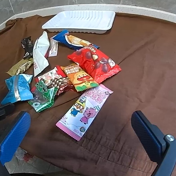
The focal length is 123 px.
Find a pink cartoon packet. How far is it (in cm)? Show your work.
Position in the image: (84, 111)
Edge pixels: (75, 102), (95, 117)
Apparent size = √((95 − 75)² + (117 − 102)²) = 25 px
Real size ≈ 4.6 cm
Distance = focal length × real size ÷ apparent size = 123 × 4.6 ÷ 25 = 22.6 cm
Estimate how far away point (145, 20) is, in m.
0.445
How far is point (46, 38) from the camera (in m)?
0.378
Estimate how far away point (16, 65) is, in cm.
31.5
